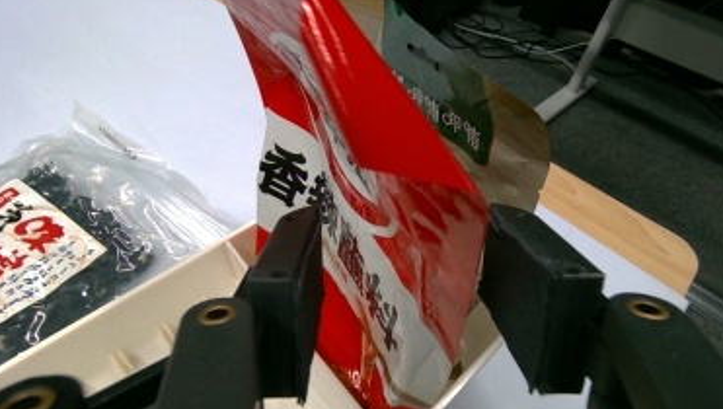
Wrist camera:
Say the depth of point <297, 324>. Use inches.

About 2.9 in from the camera.

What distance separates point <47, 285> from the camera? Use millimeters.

Roughly 251 mm from the viewpoint.

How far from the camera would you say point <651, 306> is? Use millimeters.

Estimated at 67 mm.

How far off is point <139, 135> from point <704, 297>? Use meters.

approx 1.341 m

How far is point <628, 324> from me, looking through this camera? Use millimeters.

63 mm.

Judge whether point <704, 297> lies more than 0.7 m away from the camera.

Yes

